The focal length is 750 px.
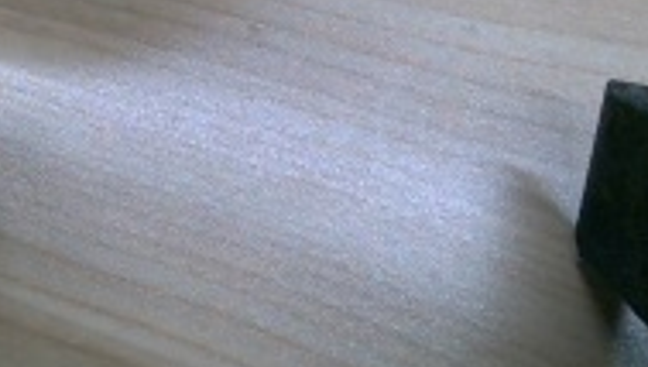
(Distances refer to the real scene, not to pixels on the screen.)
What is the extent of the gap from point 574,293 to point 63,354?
6.6 centimetres

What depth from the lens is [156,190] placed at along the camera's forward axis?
10.1 centimetres

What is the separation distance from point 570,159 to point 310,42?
0.040 meters

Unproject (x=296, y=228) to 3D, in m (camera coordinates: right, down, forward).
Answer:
(-0.004, 0.006, 0.102)

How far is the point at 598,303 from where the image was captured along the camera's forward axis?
106 mm

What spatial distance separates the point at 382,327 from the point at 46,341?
42 mm

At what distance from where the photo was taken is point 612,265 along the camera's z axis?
9.5 cm

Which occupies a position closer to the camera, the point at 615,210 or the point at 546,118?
the point at 615,210

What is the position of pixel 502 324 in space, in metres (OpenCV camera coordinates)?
(0.022, 0.017, 0.103)

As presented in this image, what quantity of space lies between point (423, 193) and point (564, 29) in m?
0.037

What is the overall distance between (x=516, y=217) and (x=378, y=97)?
2.5cm

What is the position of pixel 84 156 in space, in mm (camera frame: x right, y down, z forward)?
(-34, -4, 101)

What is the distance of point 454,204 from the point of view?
107 mm

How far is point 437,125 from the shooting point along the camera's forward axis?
111 millimetres

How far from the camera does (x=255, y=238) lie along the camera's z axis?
0.331 feet

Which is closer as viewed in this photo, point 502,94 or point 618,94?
point 618,94

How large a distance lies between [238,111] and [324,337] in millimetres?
33

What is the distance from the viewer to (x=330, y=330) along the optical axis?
0.099 m

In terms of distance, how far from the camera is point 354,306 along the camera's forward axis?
3.94 inches

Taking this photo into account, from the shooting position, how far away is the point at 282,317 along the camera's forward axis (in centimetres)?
9.8

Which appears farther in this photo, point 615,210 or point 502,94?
point 502,94
